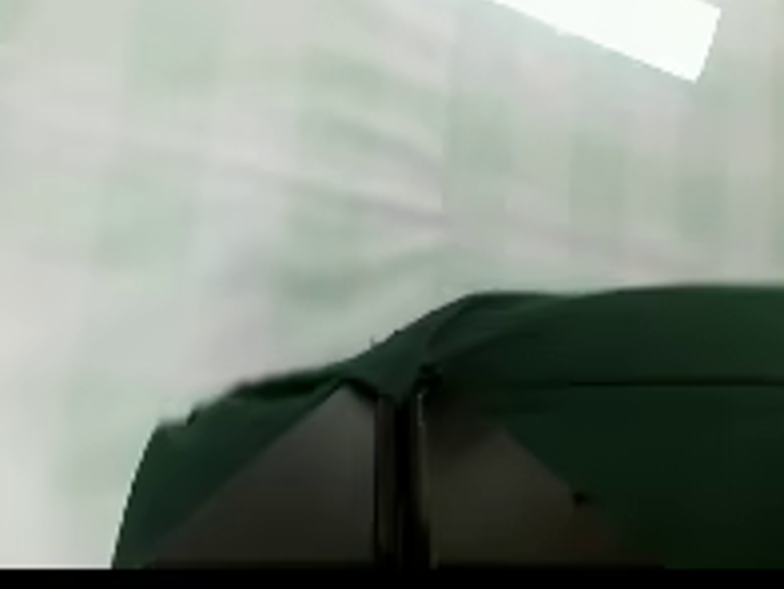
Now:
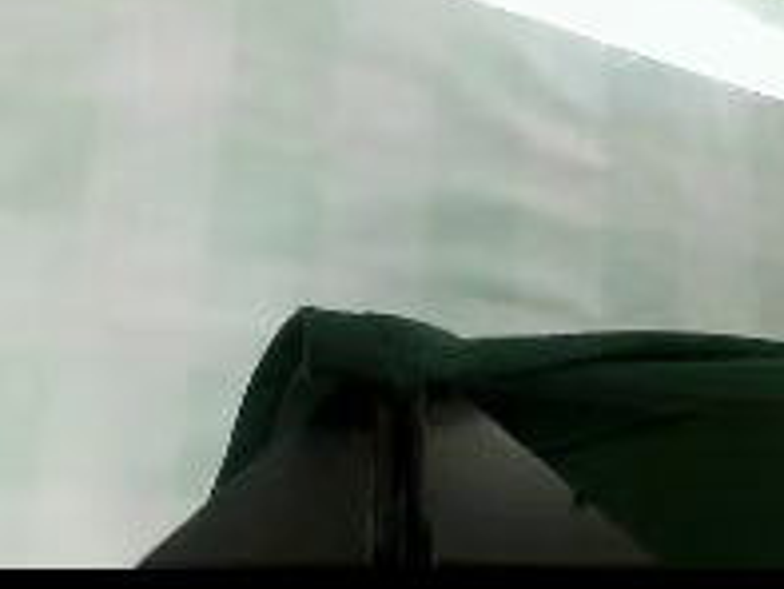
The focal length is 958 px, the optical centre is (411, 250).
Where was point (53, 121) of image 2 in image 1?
out of view
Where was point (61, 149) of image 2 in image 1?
out of view
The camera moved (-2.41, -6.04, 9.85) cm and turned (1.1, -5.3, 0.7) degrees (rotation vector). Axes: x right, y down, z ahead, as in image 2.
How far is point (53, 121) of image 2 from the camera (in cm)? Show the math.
Match in image 1: out of view, so can't triangulate
Depth ~ 30.0 cm
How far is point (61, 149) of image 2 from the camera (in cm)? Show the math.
Match in image 1: out of view, so can't triangulate
Depth ~ 29.9 cm
